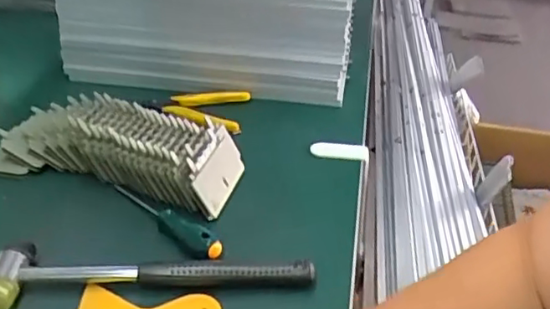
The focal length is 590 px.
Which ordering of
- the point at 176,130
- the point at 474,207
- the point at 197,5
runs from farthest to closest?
the point at 474,207, the point at 197,5, the point at 176,130

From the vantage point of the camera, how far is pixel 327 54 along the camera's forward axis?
675mm

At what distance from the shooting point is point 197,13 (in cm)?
67.3

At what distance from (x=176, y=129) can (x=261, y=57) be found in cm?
16.6

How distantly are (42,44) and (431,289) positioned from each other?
0.695 metres

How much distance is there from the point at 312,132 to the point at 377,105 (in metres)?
0.180

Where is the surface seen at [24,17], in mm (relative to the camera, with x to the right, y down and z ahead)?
(-359, -199, 892)

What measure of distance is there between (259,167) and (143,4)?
0.245m

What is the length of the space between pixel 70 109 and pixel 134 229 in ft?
0.577

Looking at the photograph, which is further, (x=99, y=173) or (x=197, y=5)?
(x=197, y=5)

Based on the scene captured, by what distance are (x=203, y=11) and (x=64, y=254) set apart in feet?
1.011

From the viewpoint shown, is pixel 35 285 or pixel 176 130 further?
pixel 176 130

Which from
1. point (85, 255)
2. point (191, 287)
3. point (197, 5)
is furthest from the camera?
point (197, 5)

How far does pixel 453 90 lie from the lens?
111.2 cm

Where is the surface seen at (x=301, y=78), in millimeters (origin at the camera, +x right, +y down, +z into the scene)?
(32, -89, 686)

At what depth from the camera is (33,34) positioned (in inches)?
34.19

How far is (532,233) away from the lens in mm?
344

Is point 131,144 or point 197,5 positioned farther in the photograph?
point 197,5

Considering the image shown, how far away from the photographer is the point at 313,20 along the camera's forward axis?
0.656m

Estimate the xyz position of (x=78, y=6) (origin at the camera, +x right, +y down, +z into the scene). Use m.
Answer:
(-0.222, -0.169, 0.697)

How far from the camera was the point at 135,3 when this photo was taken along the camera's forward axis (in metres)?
0.682

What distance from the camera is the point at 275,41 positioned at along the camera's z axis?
67.7 centimetres

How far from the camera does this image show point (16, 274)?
0.459 meters
